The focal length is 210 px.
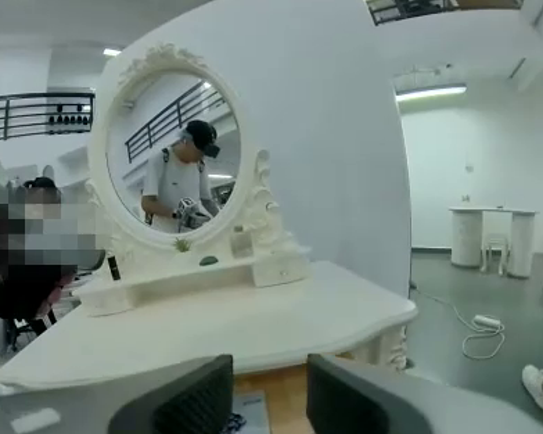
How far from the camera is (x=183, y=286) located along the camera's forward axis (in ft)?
1.94

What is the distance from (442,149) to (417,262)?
163.1cm

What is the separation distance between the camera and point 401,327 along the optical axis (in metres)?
0.36

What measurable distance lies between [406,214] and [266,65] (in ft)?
2.77

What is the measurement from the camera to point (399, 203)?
71.8 centimetres

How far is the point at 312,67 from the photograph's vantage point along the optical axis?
2.579ft

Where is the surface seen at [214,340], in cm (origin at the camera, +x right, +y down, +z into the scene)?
(-11.2, 23.4, 34.9)

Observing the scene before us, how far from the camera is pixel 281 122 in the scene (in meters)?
0.84

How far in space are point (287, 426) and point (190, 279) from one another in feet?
1.55

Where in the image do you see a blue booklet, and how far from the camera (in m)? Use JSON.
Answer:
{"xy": [237, 430], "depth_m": 0.220}

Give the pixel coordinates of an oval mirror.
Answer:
(173, 167)

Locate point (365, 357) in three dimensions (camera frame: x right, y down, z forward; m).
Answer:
(0.198, 0.284, 0.352)

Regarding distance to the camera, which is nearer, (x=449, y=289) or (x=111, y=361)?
(x=111, y=361)

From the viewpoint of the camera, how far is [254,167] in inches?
26.72

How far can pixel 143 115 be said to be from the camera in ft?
2.18

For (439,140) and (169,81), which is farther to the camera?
(439,140)

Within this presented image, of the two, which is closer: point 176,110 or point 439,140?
point 176,110

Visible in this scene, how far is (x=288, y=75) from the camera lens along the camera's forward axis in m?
0.82

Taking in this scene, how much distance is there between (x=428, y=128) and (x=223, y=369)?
3.58 meters
